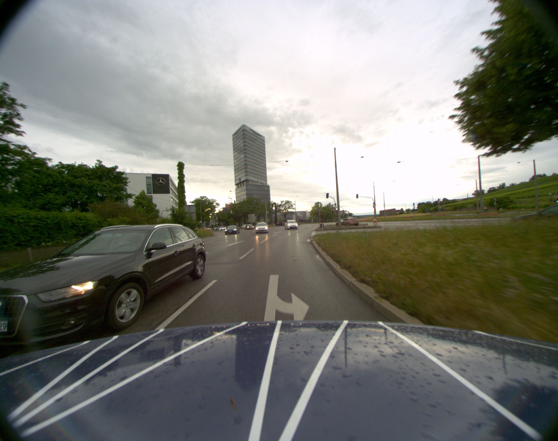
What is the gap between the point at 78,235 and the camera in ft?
49.3

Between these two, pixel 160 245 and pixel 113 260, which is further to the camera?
pixel 160 245

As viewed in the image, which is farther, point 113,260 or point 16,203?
point 16,203

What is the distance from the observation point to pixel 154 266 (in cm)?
369

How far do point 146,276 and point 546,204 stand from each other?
8530 cm

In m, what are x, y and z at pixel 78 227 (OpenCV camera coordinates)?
(-15.39, 0.36, 14.94)

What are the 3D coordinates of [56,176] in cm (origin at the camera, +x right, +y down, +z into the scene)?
(-1503, -314, 1320)

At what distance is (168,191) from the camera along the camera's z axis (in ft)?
242

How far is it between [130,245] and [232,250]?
718 cm

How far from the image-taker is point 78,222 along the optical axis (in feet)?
48.7

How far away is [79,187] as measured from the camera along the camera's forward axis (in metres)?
27.5

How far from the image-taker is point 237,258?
8993 millimetres

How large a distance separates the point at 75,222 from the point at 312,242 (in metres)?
17.6

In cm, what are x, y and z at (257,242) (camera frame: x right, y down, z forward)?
(-182, 155, 1554)

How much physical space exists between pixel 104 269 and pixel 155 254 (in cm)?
74

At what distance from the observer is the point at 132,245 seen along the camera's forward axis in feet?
15.4

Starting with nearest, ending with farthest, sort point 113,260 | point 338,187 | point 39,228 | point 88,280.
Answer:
point 88,280
point 113,260
point 39,228
point 338,187

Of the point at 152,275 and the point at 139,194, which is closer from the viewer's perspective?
the point at 152,275

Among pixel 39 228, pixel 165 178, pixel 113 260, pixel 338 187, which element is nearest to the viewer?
pixel 113 260

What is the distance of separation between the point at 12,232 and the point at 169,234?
12.4 m

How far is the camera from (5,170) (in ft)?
35.0

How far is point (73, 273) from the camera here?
112 inches

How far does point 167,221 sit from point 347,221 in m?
27.1
